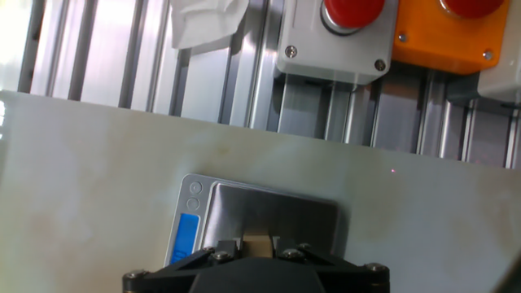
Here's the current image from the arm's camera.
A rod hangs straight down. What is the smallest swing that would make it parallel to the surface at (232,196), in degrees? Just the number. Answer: 87
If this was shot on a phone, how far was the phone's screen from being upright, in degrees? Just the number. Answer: 87
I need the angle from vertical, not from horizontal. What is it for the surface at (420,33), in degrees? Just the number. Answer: 82
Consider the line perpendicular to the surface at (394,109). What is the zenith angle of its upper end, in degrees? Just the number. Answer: 0
